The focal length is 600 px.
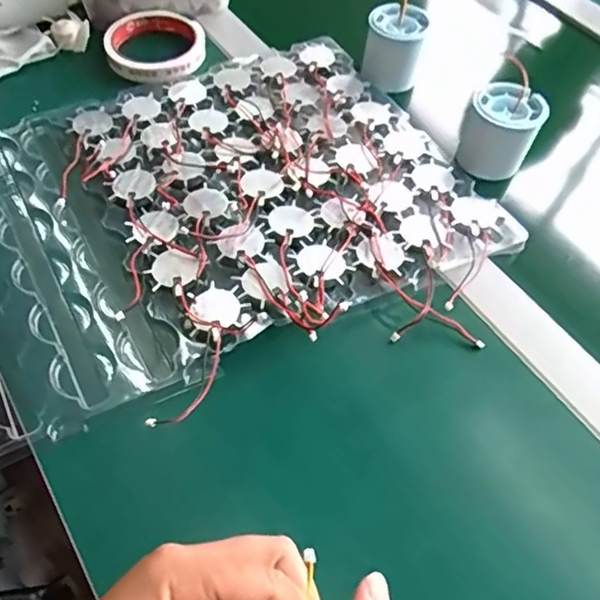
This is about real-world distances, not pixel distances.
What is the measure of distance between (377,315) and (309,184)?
11.4cm

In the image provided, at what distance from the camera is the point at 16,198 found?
0.444 meters

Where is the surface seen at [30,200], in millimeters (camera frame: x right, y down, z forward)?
(-203, -75, 447)

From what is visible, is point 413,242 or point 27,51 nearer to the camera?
point 413,242

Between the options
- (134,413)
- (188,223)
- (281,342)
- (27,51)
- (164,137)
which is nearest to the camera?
(134,413)

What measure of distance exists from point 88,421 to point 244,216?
0.183 meters

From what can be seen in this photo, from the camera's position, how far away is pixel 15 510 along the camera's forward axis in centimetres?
96.0

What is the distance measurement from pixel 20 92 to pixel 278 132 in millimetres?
259

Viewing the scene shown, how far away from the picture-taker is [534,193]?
120.3cm

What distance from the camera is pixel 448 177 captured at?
0.495 metres

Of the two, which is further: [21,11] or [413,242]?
[21,11]

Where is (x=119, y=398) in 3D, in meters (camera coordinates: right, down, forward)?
(-0.109, 0.060, 0.351)

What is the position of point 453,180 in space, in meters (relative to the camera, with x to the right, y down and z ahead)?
(0.117, -0.090, 0.494)

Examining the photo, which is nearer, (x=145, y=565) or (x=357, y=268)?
(x=145, y=565)

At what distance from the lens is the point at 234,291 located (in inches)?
15.54

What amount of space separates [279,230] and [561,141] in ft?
2.922

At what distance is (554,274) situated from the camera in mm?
498

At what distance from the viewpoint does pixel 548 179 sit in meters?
1.185

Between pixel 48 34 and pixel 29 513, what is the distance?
0.770 metres

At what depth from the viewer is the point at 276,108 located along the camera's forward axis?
52.6cm

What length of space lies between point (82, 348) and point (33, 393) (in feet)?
0.148

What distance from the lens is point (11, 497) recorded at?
0.958 meters

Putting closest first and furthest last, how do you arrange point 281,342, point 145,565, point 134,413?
point 145,565 < point 134,413 < point 281,342
